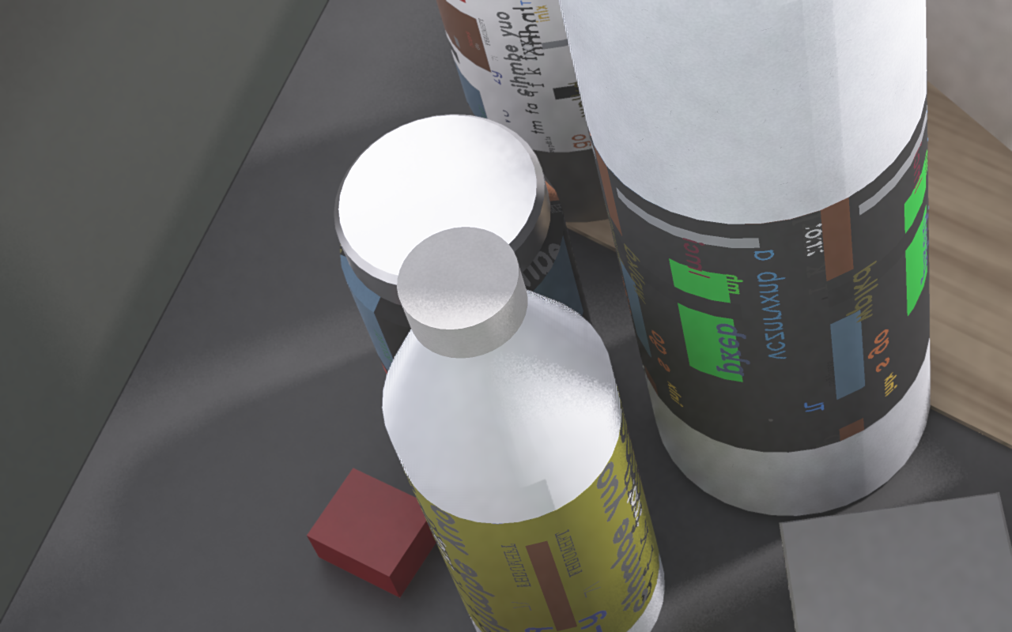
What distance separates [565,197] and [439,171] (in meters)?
0.111

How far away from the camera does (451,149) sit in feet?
1.963

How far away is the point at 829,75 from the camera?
0.465m

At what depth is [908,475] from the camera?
2.087 feet

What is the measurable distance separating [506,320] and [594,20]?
0.248 feet

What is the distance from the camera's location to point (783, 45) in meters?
0.452

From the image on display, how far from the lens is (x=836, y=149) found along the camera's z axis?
0.488 metres

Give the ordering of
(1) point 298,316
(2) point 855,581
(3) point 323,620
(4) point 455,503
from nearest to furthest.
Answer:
(4) point 455,503, (2) point 855,581, (3) point 323,620, (1) point 298,316

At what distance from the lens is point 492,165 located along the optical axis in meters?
0.593

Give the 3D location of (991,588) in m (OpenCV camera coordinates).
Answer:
(0.133, 0.075, 0.563)

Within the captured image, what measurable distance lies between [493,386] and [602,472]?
0.049m

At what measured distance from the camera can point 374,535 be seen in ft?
2.102

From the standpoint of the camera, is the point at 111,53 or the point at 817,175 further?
the point at 111,53

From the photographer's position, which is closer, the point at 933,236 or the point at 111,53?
the point at 933,236

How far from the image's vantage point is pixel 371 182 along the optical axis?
0.597 metres

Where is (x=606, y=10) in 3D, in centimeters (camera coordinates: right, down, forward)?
(2.2, -6.8, 45.8)

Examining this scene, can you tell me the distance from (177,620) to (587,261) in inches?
7.20
